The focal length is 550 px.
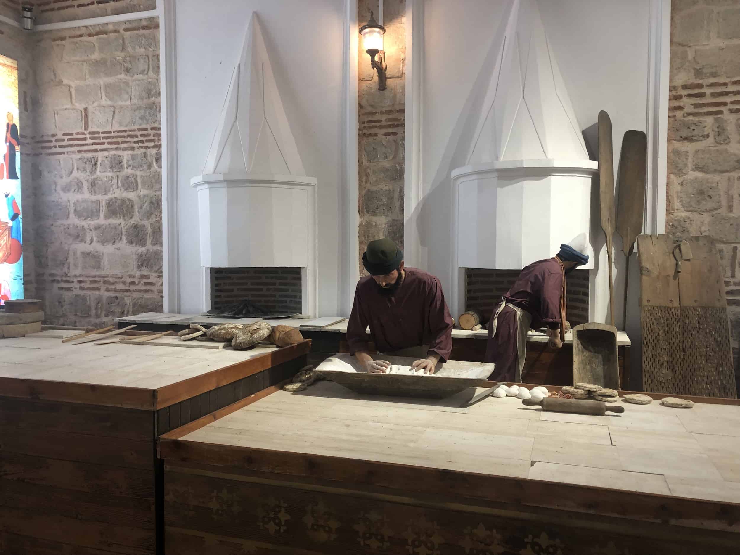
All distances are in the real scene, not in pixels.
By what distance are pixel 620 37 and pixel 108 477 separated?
5346mm

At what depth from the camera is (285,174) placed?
5723 millimetres

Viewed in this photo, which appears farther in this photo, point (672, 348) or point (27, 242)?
point (27, 242)

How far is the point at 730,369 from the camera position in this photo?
14.5ft

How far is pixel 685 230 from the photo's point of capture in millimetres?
4930

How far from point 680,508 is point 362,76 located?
5.01m

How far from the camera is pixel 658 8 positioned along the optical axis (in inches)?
194

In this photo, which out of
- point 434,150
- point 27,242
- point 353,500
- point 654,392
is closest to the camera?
point 353,500

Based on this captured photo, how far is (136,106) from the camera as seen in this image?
255 inches

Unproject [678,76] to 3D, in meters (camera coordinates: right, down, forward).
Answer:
(2.75, -1.79, 4.92)

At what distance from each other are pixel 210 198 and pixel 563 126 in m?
3.55

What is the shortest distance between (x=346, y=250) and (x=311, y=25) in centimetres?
241

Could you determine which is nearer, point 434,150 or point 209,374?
point 209,374

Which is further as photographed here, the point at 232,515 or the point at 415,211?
the point at 415,211

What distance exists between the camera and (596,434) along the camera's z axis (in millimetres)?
2363

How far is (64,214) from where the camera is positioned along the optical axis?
6805 millimetres

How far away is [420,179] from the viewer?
5.64m

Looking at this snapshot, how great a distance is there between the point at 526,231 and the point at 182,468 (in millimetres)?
3608

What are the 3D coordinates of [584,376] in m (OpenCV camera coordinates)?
(1.52, 0.70, 3.93)

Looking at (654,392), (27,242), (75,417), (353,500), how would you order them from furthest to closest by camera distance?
1. (27,242)
2. (654,392)
3. (75,417)
4. (353,500)

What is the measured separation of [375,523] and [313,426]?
0.57m

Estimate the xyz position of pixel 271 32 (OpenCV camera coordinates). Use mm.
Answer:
(-1073, -2660, 6012)

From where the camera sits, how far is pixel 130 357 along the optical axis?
3.17 m
